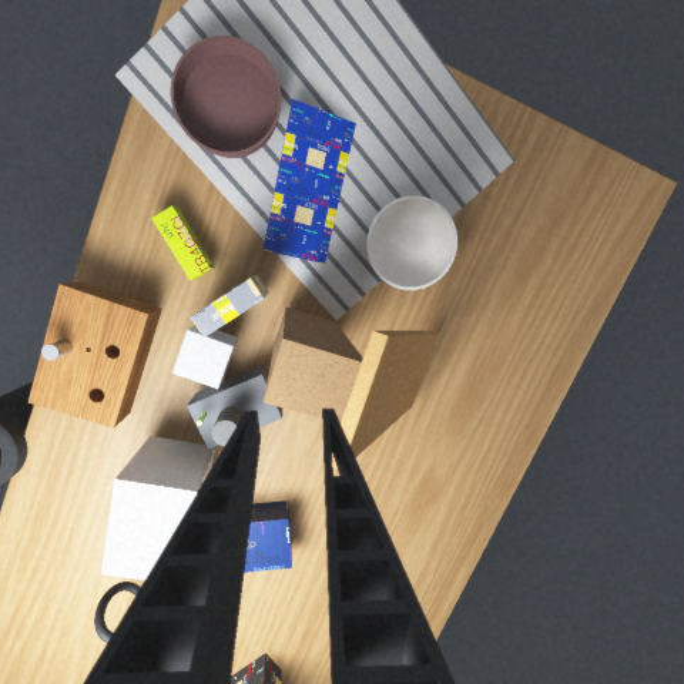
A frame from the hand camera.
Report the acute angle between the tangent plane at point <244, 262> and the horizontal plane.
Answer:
0 degrees
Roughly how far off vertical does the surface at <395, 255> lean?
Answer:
89 degrees
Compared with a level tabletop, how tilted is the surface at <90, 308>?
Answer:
0 degrees
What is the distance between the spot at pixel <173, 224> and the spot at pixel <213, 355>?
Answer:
5.5 in
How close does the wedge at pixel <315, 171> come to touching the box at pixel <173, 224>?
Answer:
2.3 in
